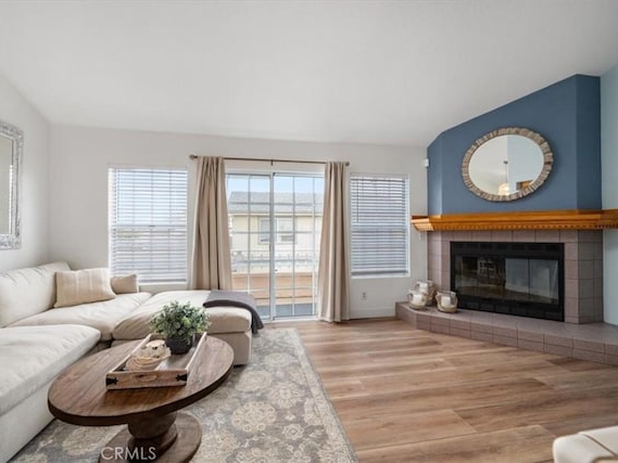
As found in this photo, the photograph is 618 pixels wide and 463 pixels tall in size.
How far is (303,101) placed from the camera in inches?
120

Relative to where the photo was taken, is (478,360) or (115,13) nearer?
(115,13)

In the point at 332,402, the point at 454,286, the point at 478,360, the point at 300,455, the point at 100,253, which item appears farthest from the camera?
the point at 454,286

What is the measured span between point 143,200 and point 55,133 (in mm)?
1164

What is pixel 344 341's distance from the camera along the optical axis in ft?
10.1

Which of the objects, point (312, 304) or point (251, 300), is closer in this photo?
point (251, 300)

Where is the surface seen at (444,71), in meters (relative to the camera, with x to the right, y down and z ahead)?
(1.31, -1.55, 2.77)

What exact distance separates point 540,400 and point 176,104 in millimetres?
4061

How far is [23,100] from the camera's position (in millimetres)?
2680

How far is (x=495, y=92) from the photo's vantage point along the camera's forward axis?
3.14m

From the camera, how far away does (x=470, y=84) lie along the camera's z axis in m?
2.99

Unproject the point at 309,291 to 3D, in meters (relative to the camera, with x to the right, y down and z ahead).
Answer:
(-0.01, 0.84, 3.92)

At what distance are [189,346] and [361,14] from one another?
263 centimetres

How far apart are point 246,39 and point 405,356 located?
124 inches

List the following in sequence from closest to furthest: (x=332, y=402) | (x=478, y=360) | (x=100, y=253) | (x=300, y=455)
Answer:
(x=300, y=455) → (x=332, y=402) → (x=478, y=360) → (x=100, y=253)

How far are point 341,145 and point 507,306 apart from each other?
284 centimetres

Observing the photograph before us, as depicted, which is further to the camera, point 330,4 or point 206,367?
point 330,4

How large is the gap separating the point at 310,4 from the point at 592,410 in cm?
339

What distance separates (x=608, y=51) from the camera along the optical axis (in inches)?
107

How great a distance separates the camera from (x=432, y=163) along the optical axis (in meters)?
4.01

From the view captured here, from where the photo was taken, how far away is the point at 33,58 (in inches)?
90.7

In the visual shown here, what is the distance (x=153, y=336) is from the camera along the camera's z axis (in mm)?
1770

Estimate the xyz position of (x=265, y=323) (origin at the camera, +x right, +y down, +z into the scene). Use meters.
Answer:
(-0.57, 1.19, 3.58)
